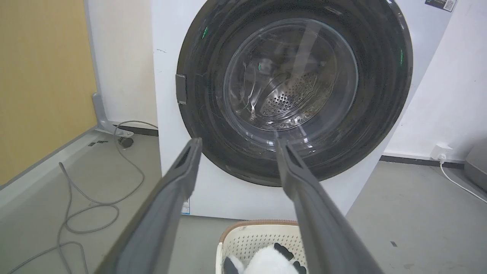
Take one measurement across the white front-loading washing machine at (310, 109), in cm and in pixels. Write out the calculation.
True size ≈ 56.6 cm
Edges: (157, 109), (404, 109)
Size in pixels = 404 - 157 = 247 px
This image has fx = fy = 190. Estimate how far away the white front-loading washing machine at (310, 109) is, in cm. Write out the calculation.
Distance = focal length * true size / size in pixels = 190 * 56.6 / 247 = 43.5 cm
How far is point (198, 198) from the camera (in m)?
0.595
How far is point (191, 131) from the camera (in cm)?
44.3
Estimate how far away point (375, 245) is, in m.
0.645
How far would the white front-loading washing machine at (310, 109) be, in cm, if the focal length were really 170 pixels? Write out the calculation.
Distance = focal length * true size / size in pixels = 170 * 56.6 / 247 = 39.0 cm
